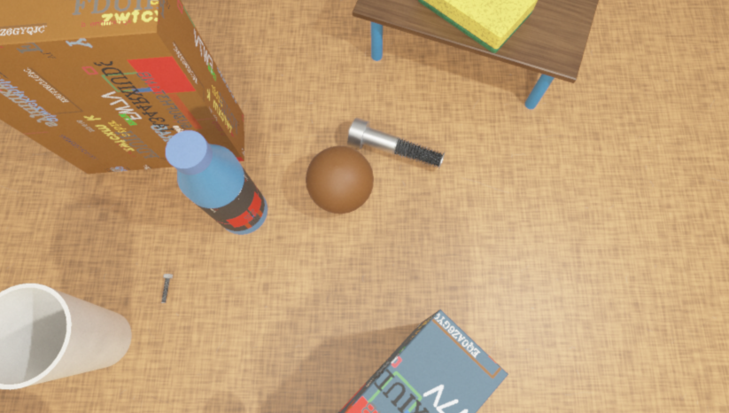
[request] How far off is the cup seen at (x=42, y=334) from whoever took this picture?
A: 0.805 metres
B: 0.417 metres
C: 0.217 metres
[reply] B
[request] How far off is the ball seen at (x=339, y=179) from whoever took this picture?
A: 0.436 metres
B: 0.280 metres
[reply] A
[request] How far off is the point at (x=543, y=46) from whoever took this picture?
A: 0.457 metres
B: 0.324 metres
C: 0.229 metres
D: 0.646 metres
[reply] A
[request] How far off is the bottle seen at (x=216, y=183) from whoever took this picture?
A: 0.645 metres
B: 0.374 metres
[reply] B
[request] How far off is the point at (x=391, y=151) from whoever took this picture?
A: 2.204 metres
B: 0.492 metres
C: 1.041 metres
[reply] B
[request] How far off is the bolt seen at (x=390, y=144) from whoever took this picture?
A: 1.787 metres
B: 0.935 metres
C: 0.489 metres
[reply] C
[request] How much is the distance from the ball seen at (x=339, y=179) to the bottle seen at (x=216, y=183)?
A: 0.177 metres
B: 0.112 metres
[reply] B
[request] From the camera, how far is the point at (x=65, y=141)?
A: 0.242 metres
B: 0.438 metres
C: 0.794 metres
D: 1.437 metres
[reply] B
